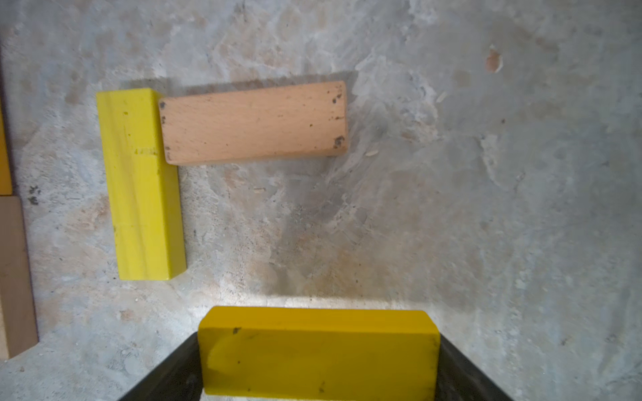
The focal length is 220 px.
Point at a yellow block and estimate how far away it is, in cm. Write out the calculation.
Location: (393, 346)
Opposite edges: (200, 351), (438, 356)
Apparent span = √((438 - 200)² + (356 - 351)²) = 238 px
Actual span ≈ 7.6 cm
Depth = focal length × actual span / apparent span = 220 × 7.6 / 238 = 7.0 cm
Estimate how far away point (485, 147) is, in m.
0.11
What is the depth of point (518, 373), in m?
0.12
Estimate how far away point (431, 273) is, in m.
0.12
